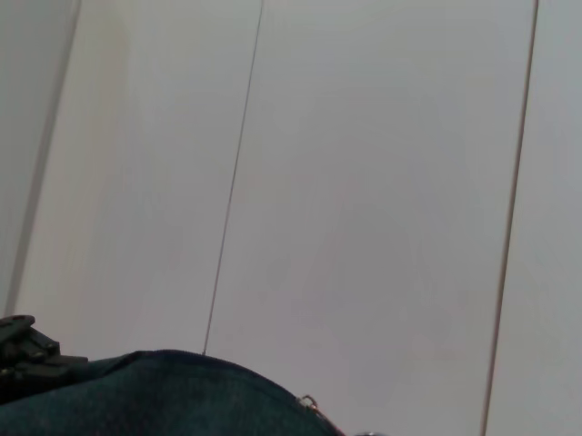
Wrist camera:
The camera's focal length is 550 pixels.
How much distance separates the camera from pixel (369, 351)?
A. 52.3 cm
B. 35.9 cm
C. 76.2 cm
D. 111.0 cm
A.
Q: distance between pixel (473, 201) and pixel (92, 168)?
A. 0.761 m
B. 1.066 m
A.
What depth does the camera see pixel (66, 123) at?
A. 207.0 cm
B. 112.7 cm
B.
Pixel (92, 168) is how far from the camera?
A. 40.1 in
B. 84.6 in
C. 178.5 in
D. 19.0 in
A.
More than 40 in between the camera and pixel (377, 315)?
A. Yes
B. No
B.
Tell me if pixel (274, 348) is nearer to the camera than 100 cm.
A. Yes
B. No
A.
